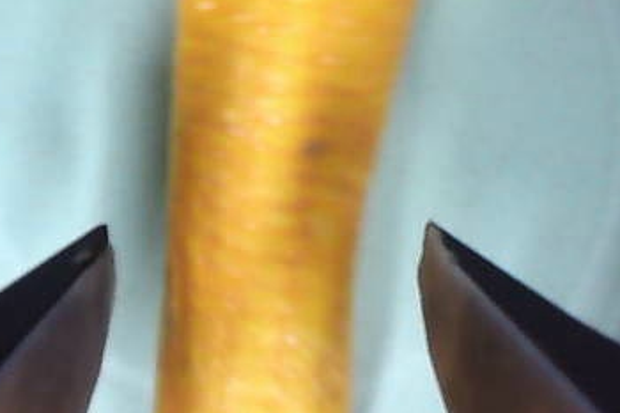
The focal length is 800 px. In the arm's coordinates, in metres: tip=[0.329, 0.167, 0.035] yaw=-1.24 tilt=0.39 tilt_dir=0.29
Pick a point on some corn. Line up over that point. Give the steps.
Corn: at (280, 183)
Going straight down, the gripper lands at: (268, 246)
Offset right in the image ≈ 0.002 m
Offset up in the image ≈ 0.012 m
Image right, in the arm's axes = (cos(yaw), sin(yaw)) = (cos(-1.24), sin(-1.24)) = (0.325, -0.946)
Image up, in the arm's axes = (-sin(yaw), cos(yaw)) = (0.946, 0.325)
Move = offset right × image right + offset up × image up = 0.002 × (0.325, -0.946) + 0.012 × (0.946, 0.325) = (0.012, 0.002) m
Goal = tip + move = (0.329, 0.167) + (0.012, 0.002) = (0.341, 0.169) m
Distance to move = √(0.012² + 0.002²) = 0.012 m
Lined up already (within 0.02 m)? 0.012 < 0.02, so yes
